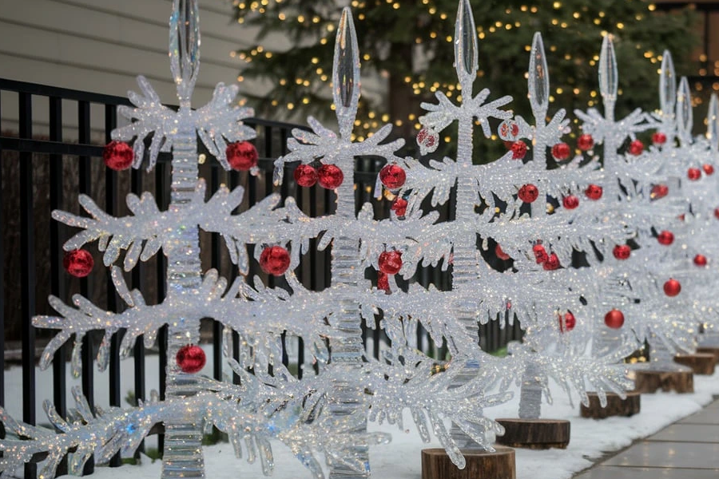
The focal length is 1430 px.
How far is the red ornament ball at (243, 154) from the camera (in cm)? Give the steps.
Edges: (226, 156), (258, 156)
True size ≈ 9.3 cm
Apparent size = 258 - 226 = 32 px
Depth = focal length * true size / apparent size = 1430 * 9.3 / 32 = 415.6 cm
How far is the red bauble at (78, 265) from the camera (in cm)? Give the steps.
Edges: (62, 263), (94, 263)
True size ≈ 8.8 cm
Apparent size = 94 - 62 = 32 px
Depth = focal length * true size / apparent size = 1430 * 8.8 / 32 = 393.3 cm
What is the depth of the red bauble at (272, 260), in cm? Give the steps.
Edges: (258, 260), (290, 260)
True size ≈ 9.0 cm
Apparent size = 290 - 258 = 32 px
Depth = focal length * true size / apparent size = 1430 * 9.0 / 32 = 402.2 cm
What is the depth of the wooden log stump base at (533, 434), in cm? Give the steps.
Edges: (497, 437), (570, 438)
True size ≈ 33.3 cm
Apparent size = sqrt((570 - 497)^2 + (438 - 437)^2) = 73 px
Depth = focal length * true size / apparent size = 1430 * 33.3 / 73 = 652.3 cm
